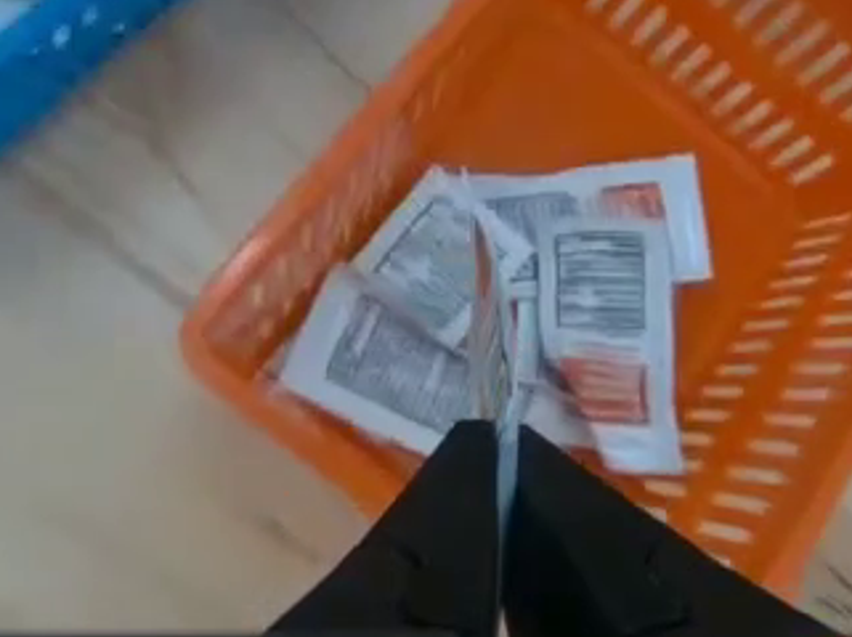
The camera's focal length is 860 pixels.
Quick question, how long is the white printed packet located at x=603, y=295?
Answer: 6.1 cm
need width of the white printed packet located at x=603, y=295
Answer: 3.2 cm
the depth at the white printed packet located at x=603, y=295?
Answer: 20.9 cm
